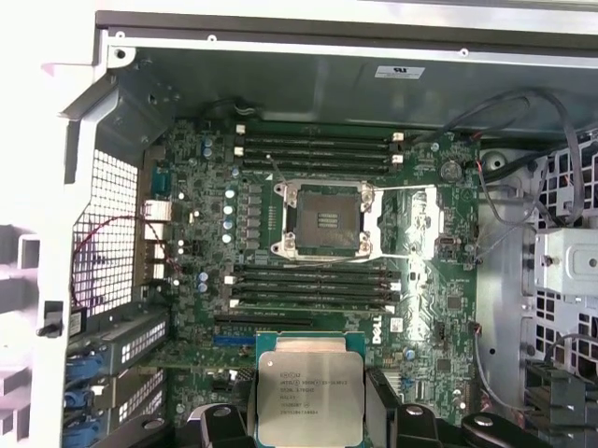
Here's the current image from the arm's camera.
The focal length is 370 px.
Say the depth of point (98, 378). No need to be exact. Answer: 9 in
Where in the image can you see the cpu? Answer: (308, 395)
